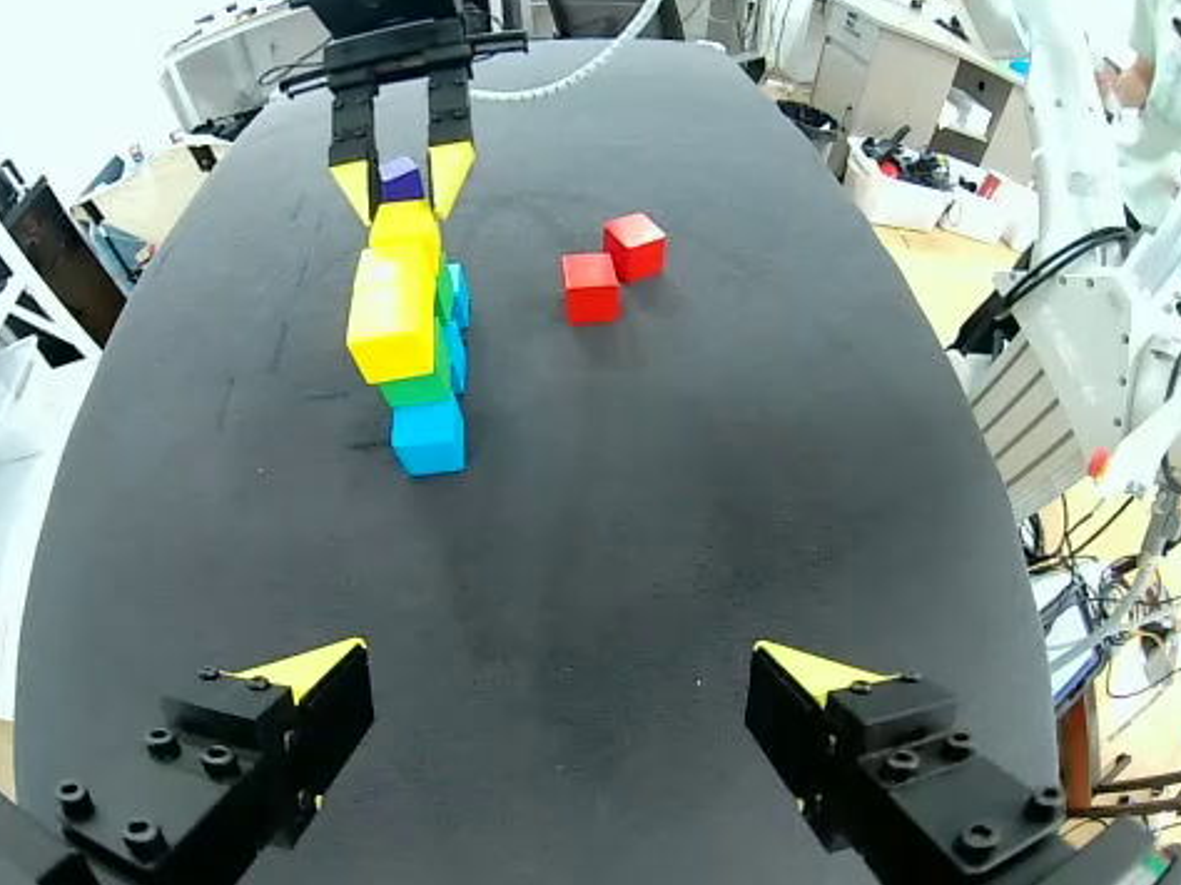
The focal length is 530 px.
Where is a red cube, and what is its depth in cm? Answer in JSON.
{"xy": [591, 272], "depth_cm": 28.9}
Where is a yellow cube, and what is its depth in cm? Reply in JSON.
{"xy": [387, 332], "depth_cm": 19.5}
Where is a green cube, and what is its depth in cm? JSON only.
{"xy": [419, 390], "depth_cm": 23.2}
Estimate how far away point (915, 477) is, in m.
0.252
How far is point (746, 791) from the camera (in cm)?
18.4
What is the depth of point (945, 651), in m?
0.204
